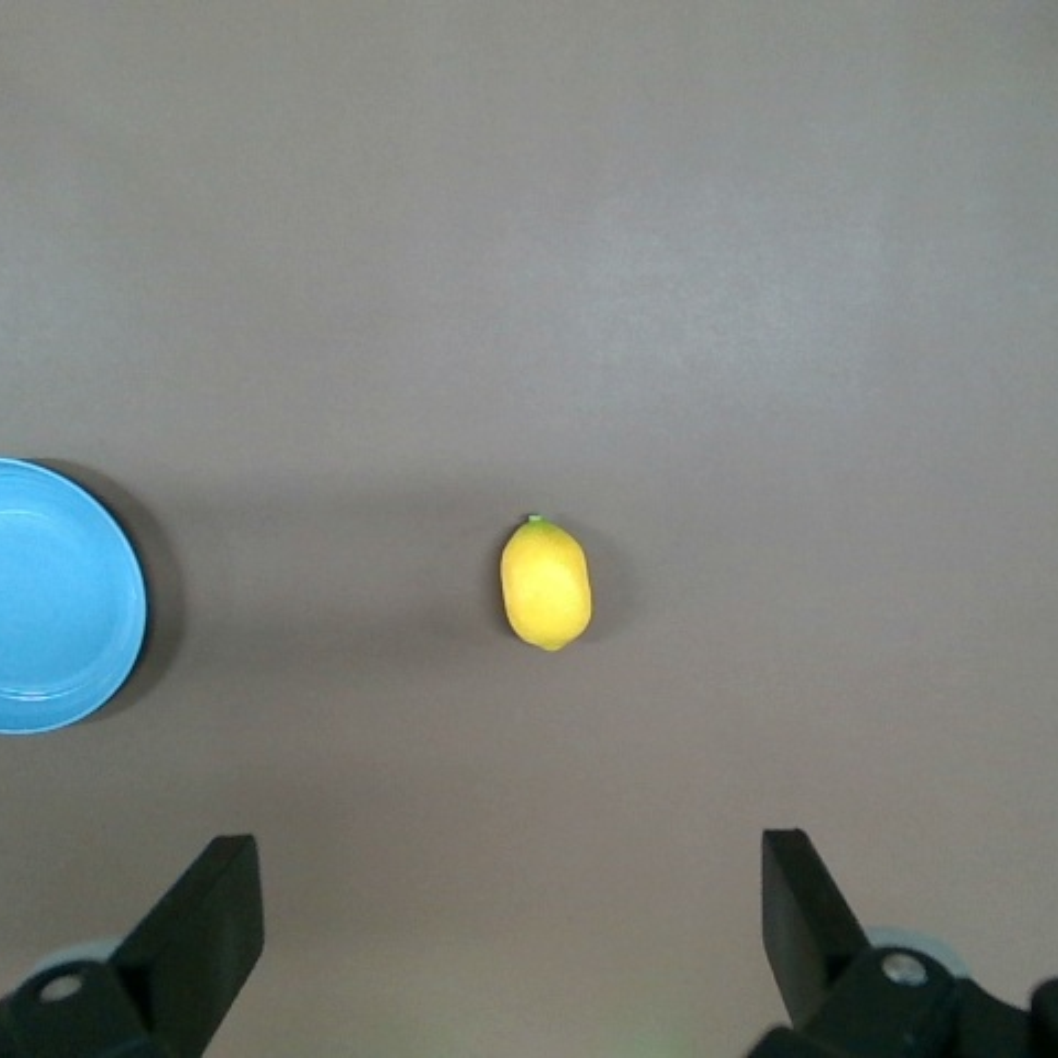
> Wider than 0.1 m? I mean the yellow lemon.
nope
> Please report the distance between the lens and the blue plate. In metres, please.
0.598
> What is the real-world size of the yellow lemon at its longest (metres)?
0.092
